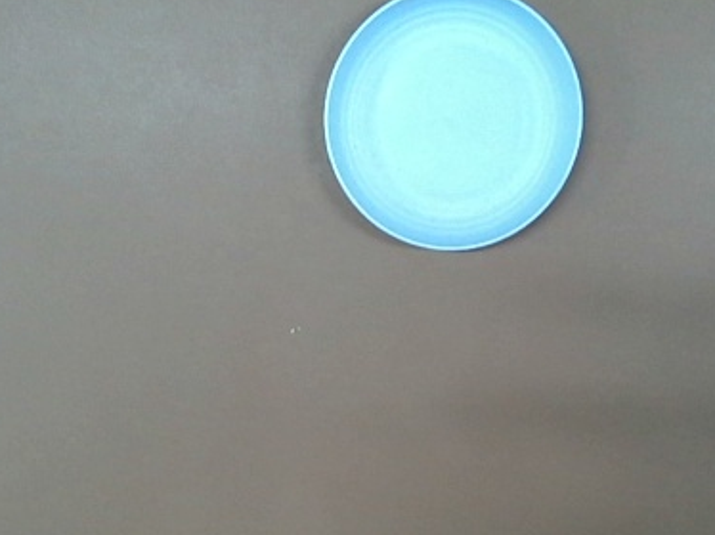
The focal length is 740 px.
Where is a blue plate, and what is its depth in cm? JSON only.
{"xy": [455, 115], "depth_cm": 58.4}
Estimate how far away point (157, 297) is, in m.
0.633
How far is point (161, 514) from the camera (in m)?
0.681
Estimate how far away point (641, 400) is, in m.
0.644
